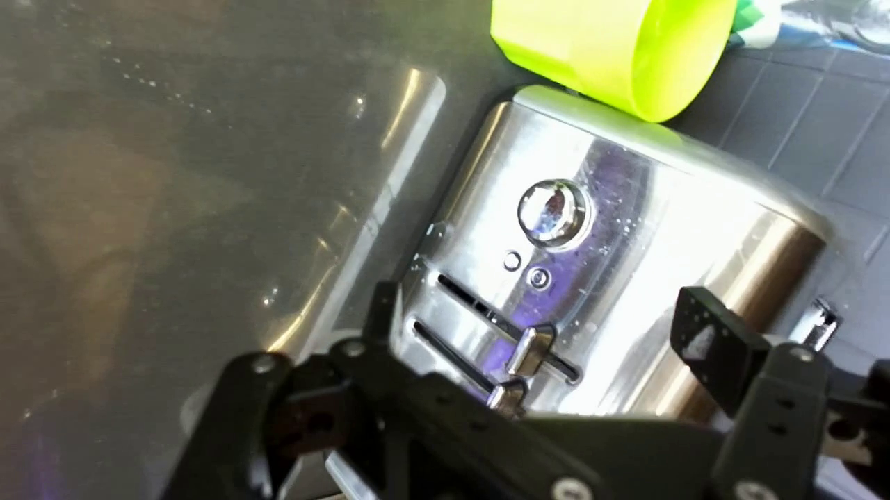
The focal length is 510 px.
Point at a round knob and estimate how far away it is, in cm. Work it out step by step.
Position in the image: (553, 214)
Opposite edges: (523, 232), (581, 193)
Size in pixels = sqrt((581 - 523)^2 + (232 - 193)^2) = 70 px
Actual size ≈ 3.5 cm
Distance from the camera = focal length * actual size / size in pixels = 510 * 3.5 / 70 = 25.5 cm
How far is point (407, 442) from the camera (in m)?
0.093
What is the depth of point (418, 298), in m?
0.326
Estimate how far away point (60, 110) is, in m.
0.210
